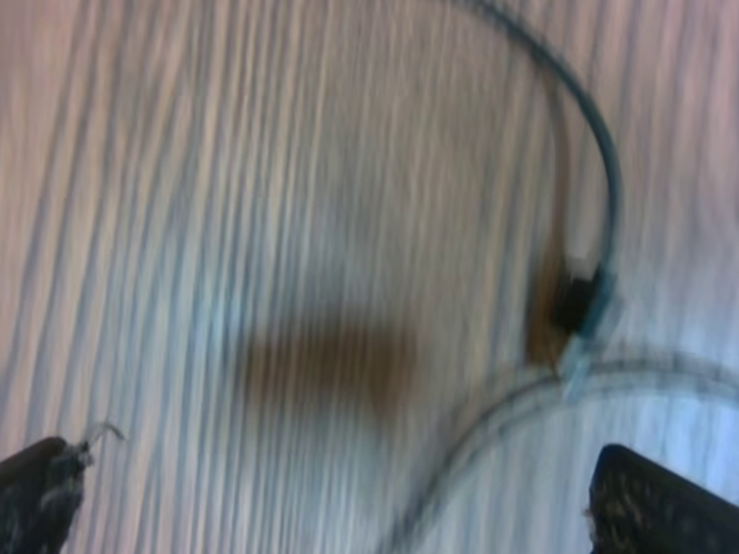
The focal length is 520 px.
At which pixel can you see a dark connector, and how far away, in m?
[580, 300], 0.146 m

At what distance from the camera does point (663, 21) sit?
0.141 m

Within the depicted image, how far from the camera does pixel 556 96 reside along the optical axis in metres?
0.143

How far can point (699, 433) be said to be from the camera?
146mm

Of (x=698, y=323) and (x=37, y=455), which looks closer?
(x=37, y=455)

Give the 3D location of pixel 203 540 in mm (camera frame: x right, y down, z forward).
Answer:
(-51, 81, 156)

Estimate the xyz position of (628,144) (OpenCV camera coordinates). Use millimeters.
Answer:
(70, -36, 143)

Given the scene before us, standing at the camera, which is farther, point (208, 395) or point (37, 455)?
point (208, 395)

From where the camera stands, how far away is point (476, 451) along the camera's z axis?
150 millimetres

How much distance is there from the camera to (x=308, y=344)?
0.151m

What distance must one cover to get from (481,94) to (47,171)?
5.15 inches

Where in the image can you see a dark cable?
(604, 154)

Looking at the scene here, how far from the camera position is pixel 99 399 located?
0.511 ft

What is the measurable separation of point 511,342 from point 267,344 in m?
0.070

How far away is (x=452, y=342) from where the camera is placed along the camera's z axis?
0.149 meters

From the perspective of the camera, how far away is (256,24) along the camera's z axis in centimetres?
14.7

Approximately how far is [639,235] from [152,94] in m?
0.144
